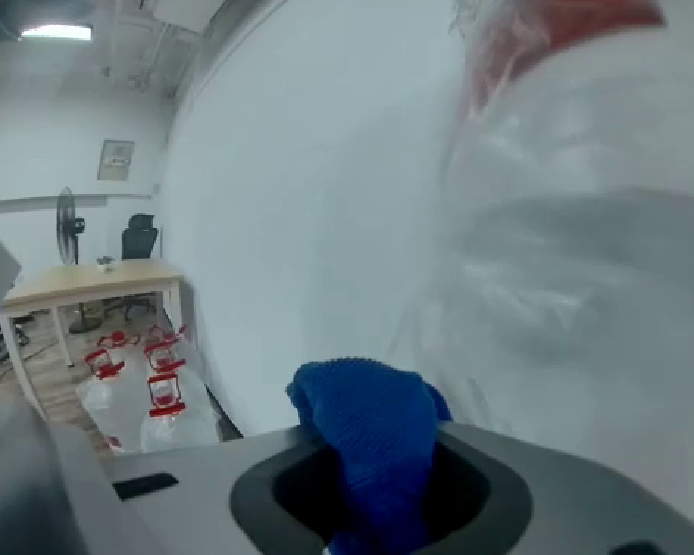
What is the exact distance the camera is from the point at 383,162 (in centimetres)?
32.9

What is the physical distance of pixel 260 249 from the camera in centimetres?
57.7

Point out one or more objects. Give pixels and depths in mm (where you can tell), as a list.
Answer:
- wrapped bottle [619,230]
- cloth [365,409]: 71 mm

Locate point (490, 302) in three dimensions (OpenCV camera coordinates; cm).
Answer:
(16.8, 2.6, 22.7)

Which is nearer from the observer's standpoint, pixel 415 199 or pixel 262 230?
pixel 415 199

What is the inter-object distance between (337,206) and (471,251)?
24.1cm

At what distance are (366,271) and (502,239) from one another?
0.20 meters

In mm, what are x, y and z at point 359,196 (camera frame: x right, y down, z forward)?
(18, -132, 359)

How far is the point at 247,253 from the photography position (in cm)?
62.7

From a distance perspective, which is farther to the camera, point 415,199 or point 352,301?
point 352,301

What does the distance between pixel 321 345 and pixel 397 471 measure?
0.37 meters

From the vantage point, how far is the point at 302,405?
0.282ft

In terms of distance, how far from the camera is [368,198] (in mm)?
346

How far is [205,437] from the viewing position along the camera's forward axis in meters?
0.55

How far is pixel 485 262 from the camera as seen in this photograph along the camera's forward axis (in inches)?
9.07

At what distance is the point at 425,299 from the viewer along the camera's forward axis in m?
0.28

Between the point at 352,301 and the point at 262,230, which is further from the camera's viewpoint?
the point at 262,230

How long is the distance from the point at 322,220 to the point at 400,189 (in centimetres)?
16.4
